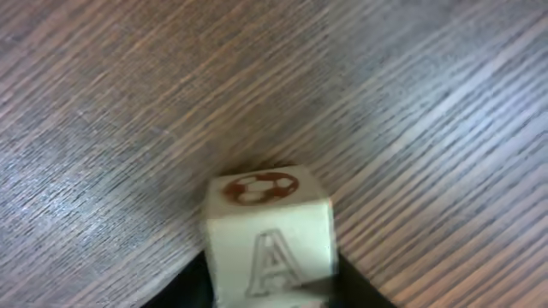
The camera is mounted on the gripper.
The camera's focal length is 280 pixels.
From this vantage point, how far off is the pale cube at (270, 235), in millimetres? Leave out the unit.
68
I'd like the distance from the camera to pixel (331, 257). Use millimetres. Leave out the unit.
72
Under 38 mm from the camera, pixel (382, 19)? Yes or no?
no
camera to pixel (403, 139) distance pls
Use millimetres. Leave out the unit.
97
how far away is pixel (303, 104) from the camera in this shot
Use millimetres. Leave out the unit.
89
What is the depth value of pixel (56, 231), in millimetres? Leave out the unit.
88
